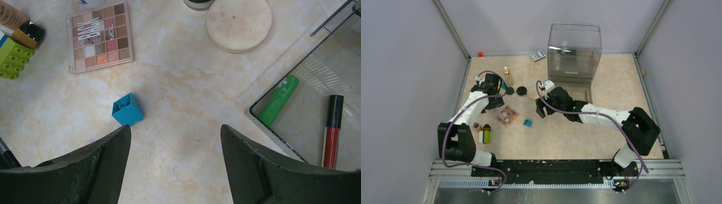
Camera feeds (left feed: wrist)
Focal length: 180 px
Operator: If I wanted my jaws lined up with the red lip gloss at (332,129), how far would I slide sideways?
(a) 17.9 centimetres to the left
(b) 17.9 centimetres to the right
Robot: (b)
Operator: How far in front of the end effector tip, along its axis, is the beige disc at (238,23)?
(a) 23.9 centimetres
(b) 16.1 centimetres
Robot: (b)
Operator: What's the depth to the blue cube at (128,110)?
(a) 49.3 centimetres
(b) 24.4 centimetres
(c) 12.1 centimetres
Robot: (b)
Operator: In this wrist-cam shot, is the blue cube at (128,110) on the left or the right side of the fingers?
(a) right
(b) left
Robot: (b)
